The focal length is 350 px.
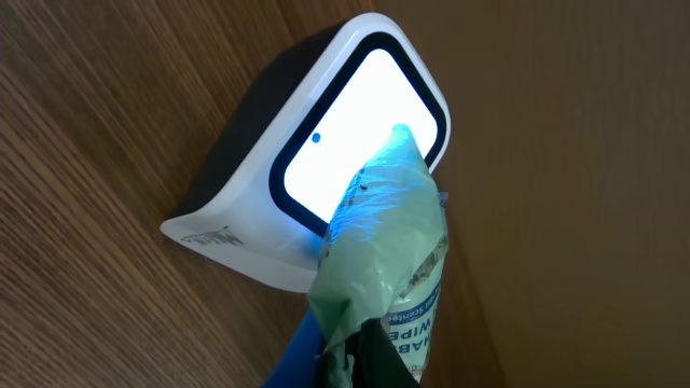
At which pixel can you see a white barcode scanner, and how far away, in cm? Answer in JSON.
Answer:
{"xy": [322, 162], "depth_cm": 14.2}

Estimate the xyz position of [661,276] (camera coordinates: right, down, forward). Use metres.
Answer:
(0.252, 0.066, 0.273)

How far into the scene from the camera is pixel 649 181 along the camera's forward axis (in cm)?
23.9

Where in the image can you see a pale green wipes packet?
(394, 248)

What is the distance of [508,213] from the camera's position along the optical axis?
329 millimetres

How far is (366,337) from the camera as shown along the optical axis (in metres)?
0.073

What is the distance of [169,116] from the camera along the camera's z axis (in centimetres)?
16.8

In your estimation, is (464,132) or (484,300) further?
(484,300)

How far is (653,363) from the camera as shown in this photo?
33.0 centimetres

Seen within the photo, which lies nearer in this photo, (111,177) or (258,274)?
(111,177)

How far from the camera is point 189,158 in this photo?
0.573 ft

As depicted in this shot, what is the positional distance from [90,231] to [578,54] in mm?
287

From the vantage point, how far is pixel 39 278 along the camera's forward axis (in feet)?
0.439

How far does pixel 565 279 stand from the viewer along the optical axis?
1.095ft

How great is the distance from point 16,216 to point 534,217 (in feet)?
1.143

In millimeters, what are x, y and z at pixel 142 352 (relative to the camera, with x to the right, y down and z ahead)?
(-92, 74, 161)

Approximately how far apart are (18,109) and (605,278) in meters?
0.409

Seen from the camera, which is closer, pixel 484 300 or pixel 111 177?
pixel 111 177

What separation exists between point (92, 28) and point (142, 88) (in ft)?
0.095
